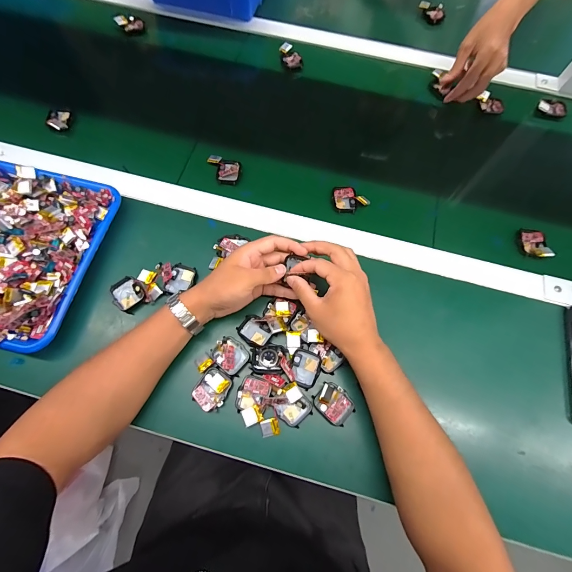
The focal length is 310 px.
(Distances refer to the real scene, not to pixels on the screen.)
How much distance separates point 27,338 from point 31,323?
1.9 cm

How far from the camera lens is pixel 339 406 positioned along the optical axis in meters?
0.37

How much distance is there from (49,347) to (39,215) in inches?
7.09

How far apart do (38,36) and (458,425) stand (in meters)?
1.60

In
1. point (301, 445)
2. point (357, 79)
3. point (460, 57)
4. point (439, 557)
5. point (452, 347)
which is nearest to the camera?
point (439, 557)

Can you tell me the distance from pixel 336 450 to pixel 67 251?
42.6cm

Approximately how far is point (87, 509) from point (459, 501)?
94.6 centimetres

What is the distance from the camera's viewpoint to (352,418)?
14.97 inches

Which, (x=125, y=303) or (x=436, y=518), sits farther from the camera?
(x=125, y=303)

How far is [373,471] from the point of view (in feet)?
1.17

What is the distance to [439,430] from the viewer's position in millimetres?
328

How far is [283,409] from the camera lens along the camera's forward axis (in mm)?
383

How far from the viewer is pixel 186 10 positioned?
63.3cm

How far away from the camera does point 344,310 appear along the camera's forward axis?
0.34m

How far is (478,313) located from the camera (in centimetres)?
42.5

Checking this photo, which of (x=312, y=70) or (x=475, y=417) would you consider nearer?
(x=475, y=417)

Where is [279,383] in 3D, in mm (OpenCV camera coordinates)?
(-8, 119, 384)

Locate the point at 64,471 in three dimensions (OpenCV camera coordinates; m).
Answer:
(-0.226, 0.189, 0.319)

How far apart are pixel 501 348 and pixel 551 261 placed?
0.16m

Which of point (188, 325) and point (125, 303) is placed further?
point (125, 303)

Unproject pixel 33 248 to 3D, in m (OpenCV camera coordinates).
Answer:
(-0.331, -0.049, 0.412)

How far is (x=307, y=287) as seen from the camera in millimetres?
370

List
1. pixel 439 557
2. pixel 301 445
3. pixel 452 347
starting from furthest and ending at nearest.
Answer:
pixel 452 347 > pixel 301 445 > pixel 439 557
